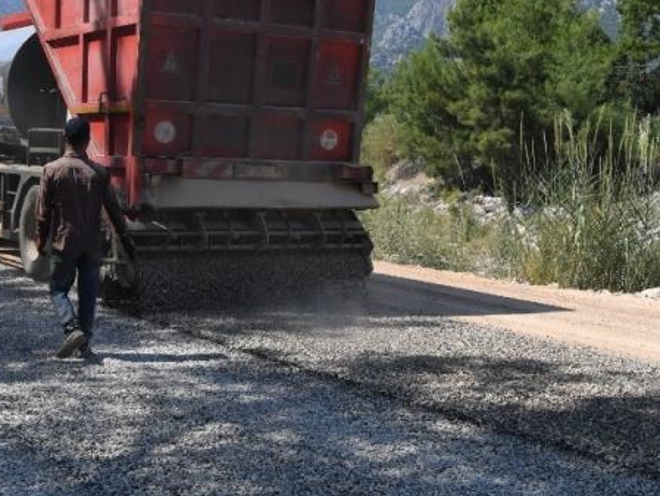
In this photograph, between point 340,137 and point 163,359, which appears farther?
point 340,137

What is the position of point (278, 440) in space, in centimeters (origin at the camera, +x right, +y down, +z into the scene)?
(-26, 98, 565)

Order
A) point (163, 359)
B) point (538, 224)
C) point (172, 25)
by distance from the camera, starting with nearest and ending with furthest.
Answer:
point (163, 359) → point (172, 25) → point (538, 224)

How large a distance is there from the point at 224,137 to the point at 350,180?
1307 millimetres

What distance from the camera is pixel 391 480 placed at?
16.5 ft

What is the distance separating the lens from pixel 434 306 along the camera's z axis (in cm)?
1073

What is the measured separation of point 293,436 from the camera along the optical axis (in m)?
5.74

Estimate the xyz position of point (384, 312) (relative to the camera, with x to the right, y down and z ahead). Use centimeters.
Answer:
(50, 60, 1021)

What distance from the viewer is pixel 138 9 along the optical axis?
30.4ft

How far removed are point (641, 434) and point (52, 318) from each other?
5.11 metres

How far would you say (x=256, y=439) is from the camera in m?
5.66

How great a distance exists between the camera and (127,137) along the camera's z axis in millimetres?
9519

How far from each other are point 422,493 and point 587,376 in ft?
9.77

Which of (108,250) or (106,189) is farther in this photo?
(108,250)

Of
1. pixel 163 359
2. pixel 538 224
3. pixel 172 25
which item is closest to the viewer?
pixel 163 359

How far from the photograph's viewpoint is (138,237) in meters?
9.38

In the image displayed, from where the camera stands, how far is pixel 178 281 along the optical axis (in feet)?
31.6

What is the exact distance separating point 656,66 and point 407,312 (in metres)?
31.6

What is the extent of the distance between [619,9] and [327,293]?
3243 cm

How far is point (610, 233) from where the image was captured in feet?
42.4

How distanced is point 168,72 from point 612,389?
4.75 meters

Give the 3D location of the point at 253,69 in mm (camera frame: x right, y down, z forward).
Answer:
(-701, -1630, 9936)
